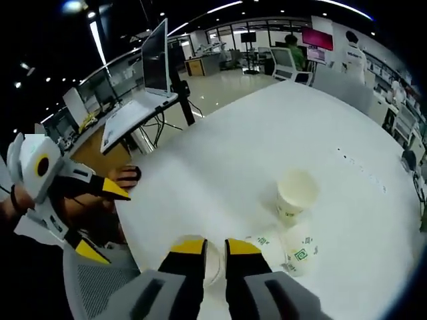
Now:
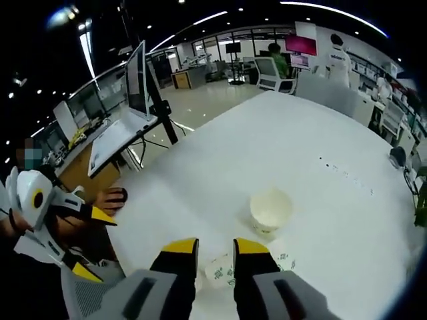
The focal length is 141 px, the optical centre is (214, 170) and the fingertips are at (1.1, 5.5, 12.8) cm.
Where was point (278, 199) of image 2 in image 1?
[306, 181]
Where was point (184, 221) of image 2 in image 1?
[201, 202]
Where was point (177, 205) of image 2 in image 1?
[195, 185]
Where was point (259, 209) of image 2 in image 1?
[287, 189]
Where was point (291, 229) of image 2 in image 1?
[312, 215]
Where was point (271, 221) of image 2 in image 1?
[299, 201]
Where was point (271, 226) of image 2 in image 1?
[299, 207]
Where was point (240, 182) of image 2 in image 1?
[261, 165]
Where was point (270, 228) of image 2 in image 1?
[296, 210]
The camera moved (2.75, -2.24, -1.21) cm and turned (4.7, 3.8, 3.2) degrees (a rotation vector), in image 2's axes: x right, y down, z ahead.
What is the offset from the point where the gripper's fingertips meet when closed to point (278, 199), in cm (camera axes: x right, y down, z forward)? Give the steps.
Match in image 1: (306, 181)
Lens distortion: too large to triangulate
Estimated depth ~ 21.4 cm
Right of the camera ~ 10.6 cm
Down from the camera ~ 4.7 cm
Offset = (right, down, depth) - fingertips = (10.6, 4.7, 21.4) - (1.1, 5.5, 12.8) = (9.5, -0.8, 8.6) cm
Is that point where the fingertips would close? no
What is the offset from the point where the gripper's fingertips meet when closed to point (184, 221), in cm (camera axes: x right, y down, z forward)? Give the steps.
Match in image 1: (201, 202)
Lens distortion: too large to triangulate
Estimated depth ~ 30.4 cm
Right of the camera ~ -6.9 cm
Down from the camera ~ 11.5 cm
Offset = (right, down, depth) - fingertips = (-6.9, 11.5, 30.4) - (1.1, 5.5, 12.8) = (-8.0, 6.0, 17.6) cm
Is that point where the fingertips would close? no
